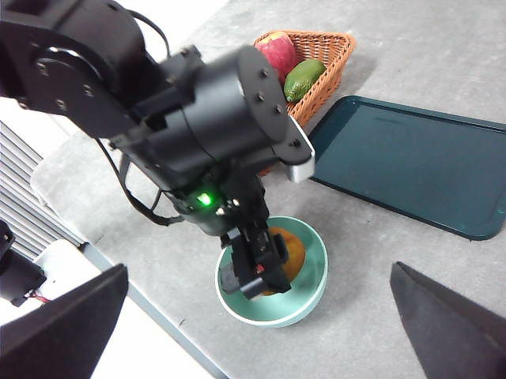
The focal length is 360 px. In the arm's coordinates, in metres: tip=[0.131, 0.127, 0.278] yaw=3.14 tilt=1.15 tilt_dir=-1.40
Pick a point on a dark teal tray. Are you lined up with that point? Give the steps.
Dark teal tray: pixel (411, 162)
Going straight down, the gripper lands: below the image
Gap right in the image: about 0.107 m
Gap up in the image: about 0.265 m
Image right, in the arm's axes = (cos(yaw), sin(yaw)) = (cos(3.14), sin(3.14)) = (-1.000, 0.002)
Image up, in the arm's axes = (-sin(yaw), cos(yaw)) = (-0.002, -1.000)
Move = gap right * image right + gap up * image up = 0.107 * (-1.000, 0.002) + 0.265 * (-0.002, -1.000) = (-0.108, -0.265) m
Goal = tip + move = (0.131, 0.127) + (-0.108, -0.265) = (0.023, -0.138) m
Length of the move = sqrt((-0.108)^2 + (-0.265)^2) = 0.286 m
Lined up (within 0.02 m)? 0.286 >= 0.02, so no
